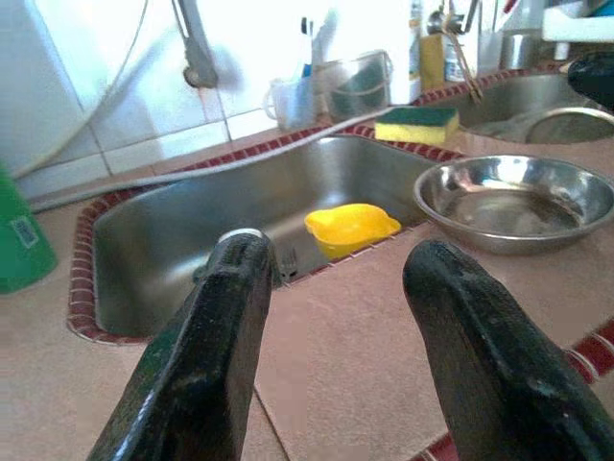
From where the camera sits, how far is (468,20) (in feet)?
2.296

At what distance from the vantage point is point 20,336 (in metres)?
0.278

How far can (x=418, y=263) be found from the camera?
0.326ft

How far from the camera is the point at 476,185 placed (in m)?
0.360

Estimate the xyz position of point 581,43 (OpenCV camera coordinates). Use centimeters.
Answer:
(54.3, -37.3, 76.3)

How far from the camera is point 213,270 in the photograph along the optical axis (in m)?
0.082

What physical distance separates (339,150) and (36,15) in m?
0.426

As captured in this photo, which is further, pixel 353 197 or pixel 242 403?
pixel 353 197

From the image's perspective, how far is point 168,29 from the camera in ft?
1.755

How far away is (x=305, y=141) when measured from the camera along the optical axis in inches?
23.18

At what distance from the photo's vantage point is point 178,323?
66mm

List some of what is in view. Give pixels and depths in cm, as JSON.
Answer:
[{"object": "bowl", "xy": [518, 197], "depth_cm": 34.5}]

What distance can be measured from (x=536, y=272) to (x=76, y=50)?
1.886 feet

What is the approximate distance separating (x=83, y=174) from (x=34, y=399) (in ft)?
1.341

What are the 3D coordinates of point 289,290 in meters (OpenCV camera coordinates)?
(-0.014, 0.043, 0.281)

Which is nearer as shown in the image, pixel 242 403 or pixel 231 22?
pixel 242 403

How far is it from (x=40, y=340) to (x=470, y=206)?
353 millimetres

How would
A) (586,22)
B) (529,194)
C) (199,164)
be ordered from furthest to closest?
(586,22)
(199,164)
(529,194)
